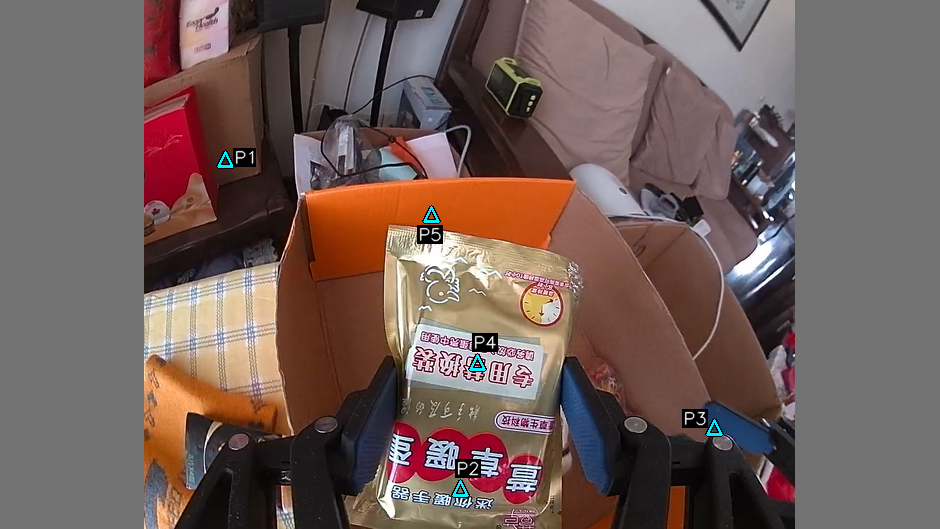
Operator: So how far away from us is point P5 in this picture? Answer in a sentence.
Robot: Point P5 sits 23 cm from the camera.
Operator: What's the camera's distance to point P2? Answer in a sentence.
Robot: The estimated depth of point P2 from the camera is 9 cm.
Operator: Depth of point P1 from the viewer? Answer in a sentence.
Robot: The camera is separated from point P1 by 43 cm.
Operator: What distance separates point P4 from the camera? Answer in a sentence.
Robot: From the viewpoint of this photo, point P4 is 10 cm away.
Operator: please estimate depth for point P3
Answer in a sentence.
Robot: The camera is separated from point P3 by 13 cm.
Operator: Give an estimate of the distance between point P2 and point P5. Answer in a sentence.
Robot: The Euclidean distance from point P2 to point P5 measures 19 cm.
